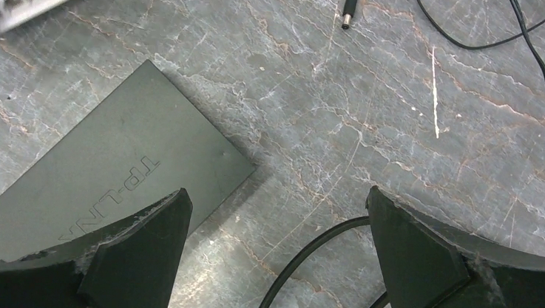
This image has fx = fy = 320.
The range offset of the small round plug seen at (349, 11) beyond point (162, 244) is 12 centimeters.
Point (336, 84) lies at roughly 23 centimeters from the camera.
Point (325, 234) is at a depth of 21 centimeters.
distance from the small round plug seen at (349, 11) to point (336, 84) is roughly 5 centimeters
